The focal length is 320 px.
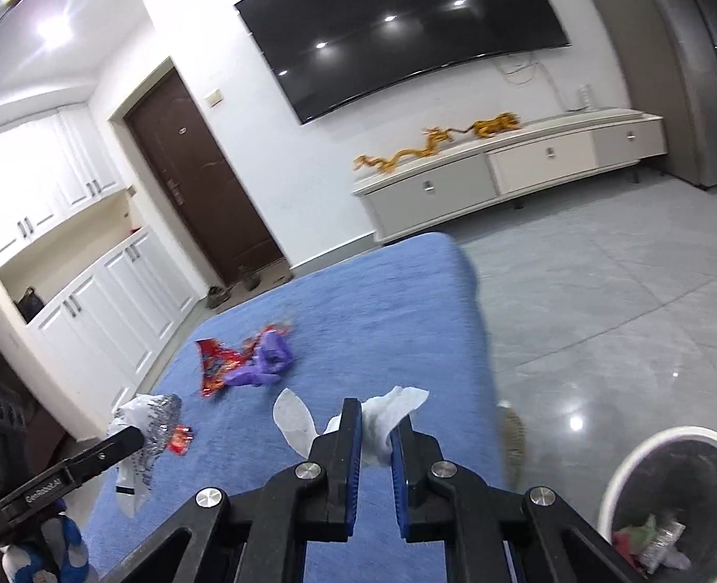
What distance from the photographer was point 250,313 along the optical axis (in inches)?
22.84

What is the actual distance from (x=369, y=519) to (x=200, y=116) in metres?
2.71

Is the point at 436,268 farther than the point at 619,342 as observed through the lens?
No

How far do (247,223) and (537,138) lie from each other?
213.9 centimetres

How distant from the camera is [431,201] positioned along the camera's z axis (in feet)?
4.70

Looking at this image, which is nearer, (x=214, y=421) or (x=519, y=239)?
(x=214, y=421)

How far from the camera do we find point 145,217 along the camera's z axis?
2238 millimetres

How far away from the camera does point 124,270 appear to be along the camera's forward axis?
1.91 m

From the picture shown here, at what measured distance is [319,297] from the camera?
1.608 ft

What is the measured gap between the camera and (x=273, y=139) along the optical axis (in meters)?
1.59

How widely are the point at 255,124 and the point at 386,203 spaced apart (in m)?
0.88

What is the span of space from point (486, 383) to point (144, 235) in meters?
2.74

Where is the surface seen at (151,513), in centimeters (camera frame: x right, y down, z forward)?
(-25.8, 25.6, 25.5)

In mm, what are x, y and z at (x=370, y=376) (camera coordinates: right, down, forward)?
(11, 81, 297)

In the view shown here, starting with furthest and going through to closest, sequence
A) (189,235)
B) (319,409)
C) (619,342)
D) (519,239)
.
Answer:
1. (189,235)
2. (519,239)
3. (619,342)
4. (319,409)

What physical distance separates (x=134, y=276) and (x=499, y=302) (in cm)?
237.0

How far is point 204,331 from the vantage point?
2.117 ft

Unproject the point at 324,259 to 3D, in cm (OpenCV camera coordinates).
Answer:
(-20.7, -19.2, 193.3)

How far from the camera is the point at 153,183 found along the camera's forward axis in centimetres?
222.2

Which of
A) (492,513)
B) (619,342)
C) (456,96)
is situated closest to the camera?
(492,513)

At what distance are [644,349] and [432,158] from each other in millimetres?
1181

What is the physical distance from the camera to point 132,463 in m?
0.17

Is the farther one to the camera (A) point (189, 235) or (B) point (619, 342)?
(A) point (189, 235)
